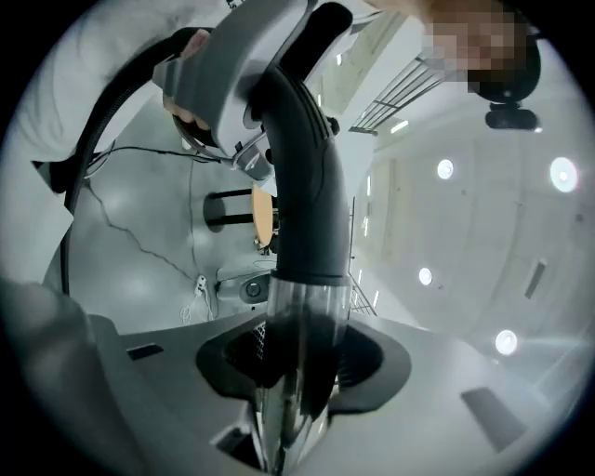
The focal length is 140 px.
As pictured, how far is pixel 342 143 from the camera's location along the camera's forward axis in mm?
3772

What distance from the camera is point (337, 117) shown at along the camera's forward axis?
316.4 centimetres

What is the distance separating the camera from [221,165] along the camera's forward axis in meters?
2.002

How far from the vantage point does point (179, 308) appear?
106.4cm
